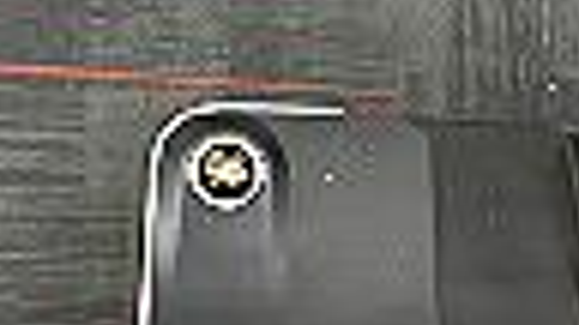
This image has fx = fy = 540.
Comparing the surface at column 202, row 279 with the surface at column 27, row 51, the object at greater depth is the surface at column 27, row 51.
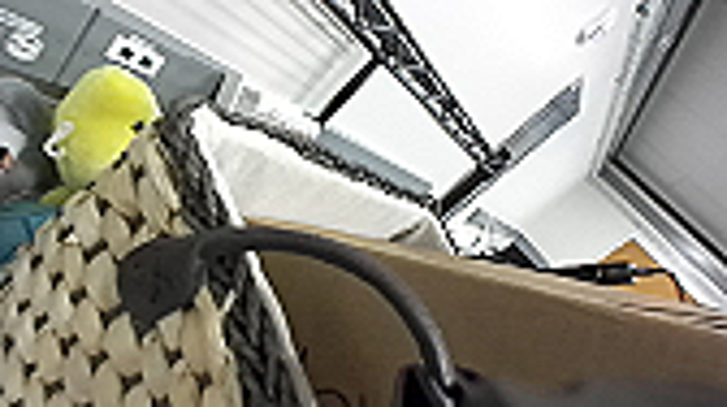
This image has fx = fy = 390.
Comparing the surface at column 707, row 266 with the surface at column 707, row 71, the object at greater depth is the surface at column 707, row 266.
